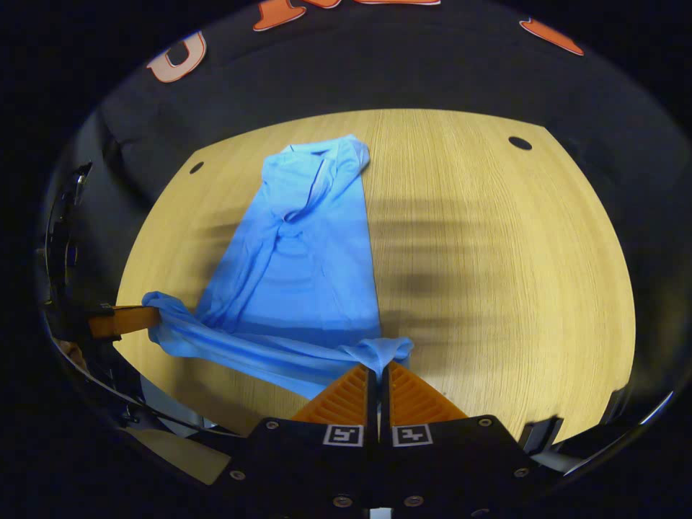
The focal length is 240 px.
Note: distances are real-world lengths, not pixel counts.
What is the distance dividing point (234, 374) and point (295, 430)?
225 mm

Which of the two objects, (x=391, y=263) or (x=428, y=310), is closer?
(x=428, y=310)

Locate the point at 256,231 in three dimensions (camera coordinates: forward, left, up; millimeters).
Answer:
(312, 129, 46)

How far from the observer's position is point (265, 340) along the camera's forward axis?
20.8 centimetres

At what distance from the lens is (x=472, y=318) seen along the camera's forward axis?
0.675 ft

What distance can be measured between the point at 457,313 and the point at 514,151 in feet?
1.296

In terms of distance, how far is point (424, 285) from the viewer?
23.8cm

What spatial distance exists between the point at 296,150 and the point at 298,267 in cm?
31.2

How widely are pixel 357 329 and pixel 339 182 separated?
0.239 m

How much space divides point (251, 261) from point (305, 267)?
0.253ft

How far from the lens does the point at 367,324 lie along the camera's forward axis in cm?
22.6

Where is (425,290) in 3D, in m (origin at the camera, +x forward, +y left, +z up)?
(0.234, -0.085, -0.038)

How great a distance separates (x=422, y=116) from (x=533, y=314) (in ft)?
1.701

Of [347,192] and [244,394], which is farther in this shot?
[347,192]

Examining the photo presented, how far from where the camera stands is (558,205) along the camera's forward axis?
0.242 m

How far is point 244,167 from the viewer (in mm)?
450

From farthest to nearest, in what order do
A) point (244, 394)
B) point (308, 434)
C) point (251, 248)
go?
point (251, 248) > point (244, 394) > point (308, 434)

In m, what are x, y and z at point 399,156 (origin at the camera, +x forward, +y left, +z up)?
(0.357, -0.088, 0.203)

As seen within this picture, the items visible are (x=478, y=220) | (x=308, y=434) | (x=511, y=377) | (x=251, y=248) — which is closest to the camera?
(x=308, y=434)

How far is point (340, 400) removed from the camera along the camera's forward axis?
3.75 inches

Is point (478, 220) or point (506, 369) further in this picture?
point (478, 220)

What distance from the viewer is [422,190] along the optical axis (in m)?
0.306

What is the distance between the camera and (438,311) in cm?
22.0
